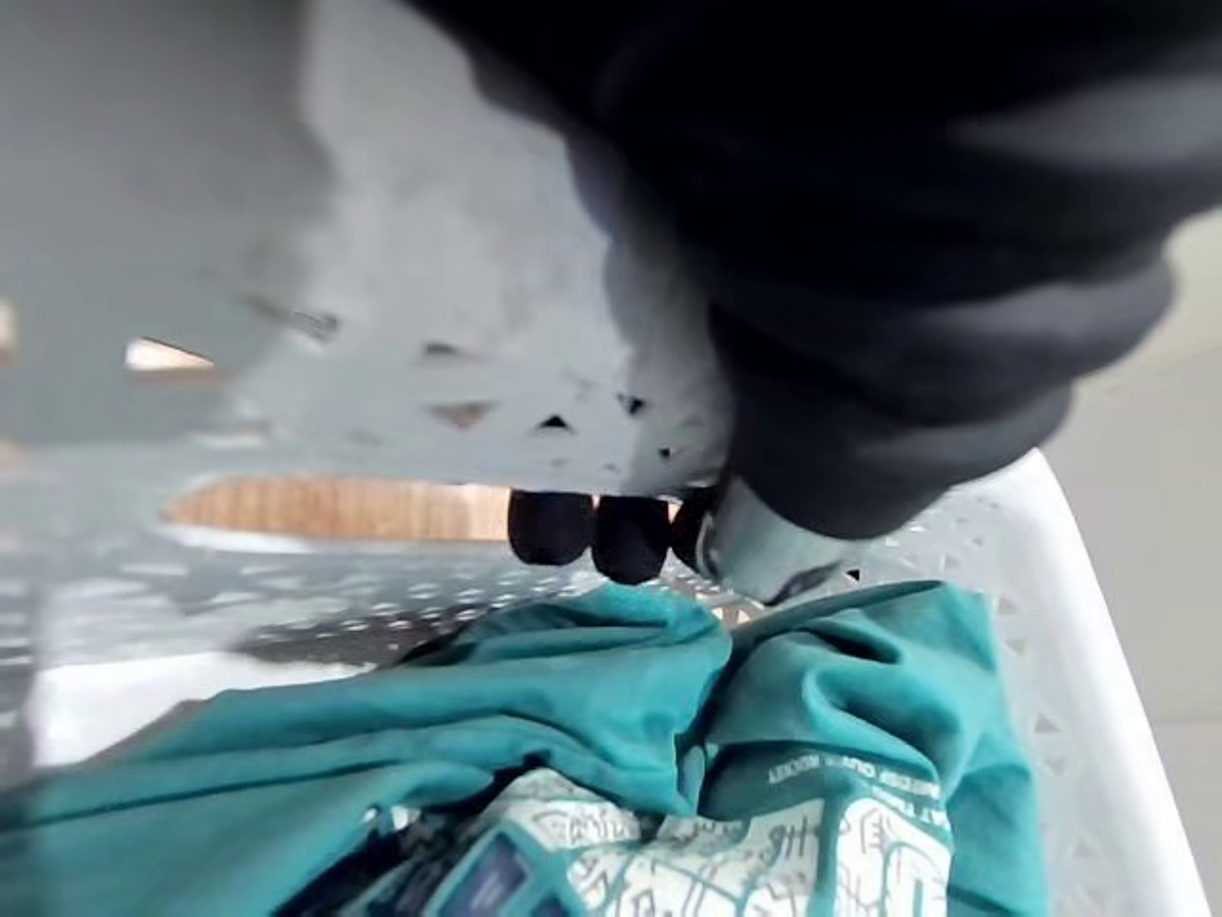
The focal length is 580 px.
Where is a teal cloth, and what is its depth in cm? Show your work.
Position in the image: (573, 744)
Edge pixels: (128, 748), (1022, 748)
Size in the image = 1022 - 128 = 894 px
Real size ≈ 20.9 cm
Distance from the camera = focal length × real size / size in the image = 580 × 20.9 / 894 = 13.6 cm
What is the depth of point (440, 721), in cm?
13.5
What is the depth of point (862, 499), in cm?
6.6
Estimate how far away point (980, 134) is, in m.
0.038
